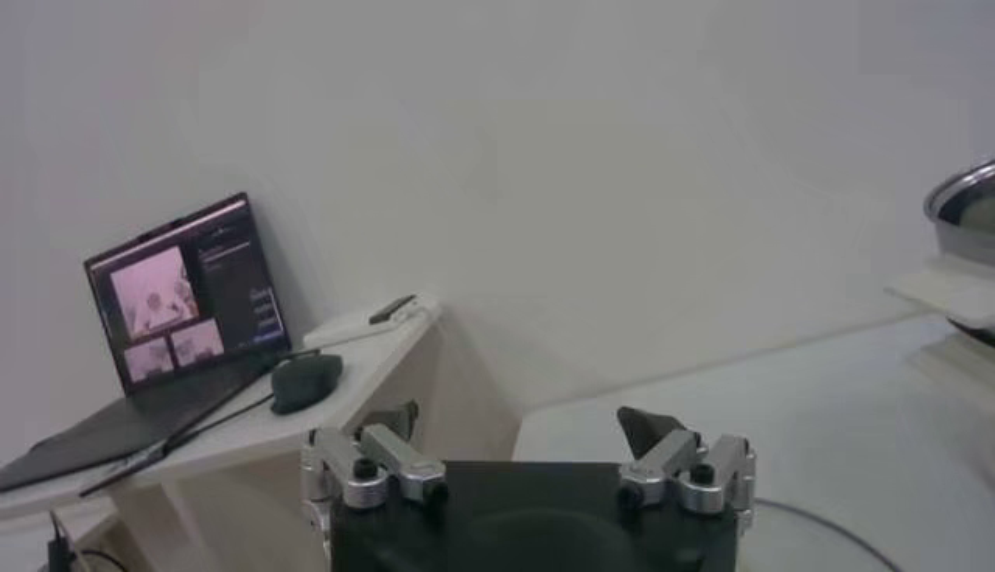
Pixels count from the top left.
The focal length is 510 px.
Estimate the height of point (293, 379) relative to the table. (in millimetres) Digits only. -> 241
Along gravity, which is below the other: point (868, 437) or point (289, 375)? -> point (868, 437)
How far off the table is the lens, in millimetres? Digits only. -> 367
